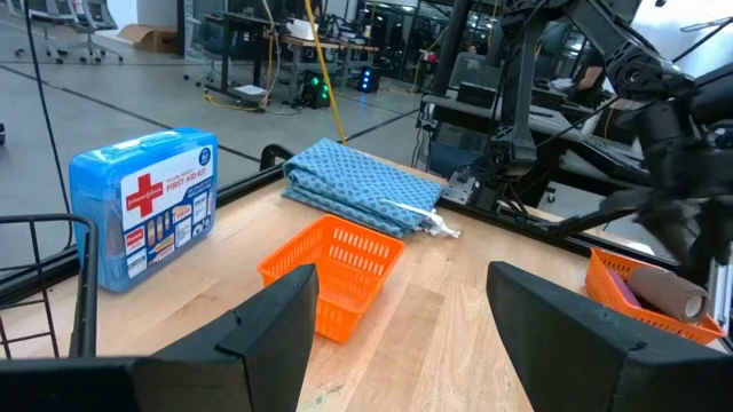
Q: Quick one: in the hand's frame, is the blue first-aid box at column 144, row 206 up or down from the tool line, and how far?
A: down by 61 mm
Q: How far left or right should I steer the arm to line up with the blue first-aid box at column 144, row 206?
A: left by 224 mm
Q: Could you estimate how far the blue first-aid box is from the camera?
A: 349 mm
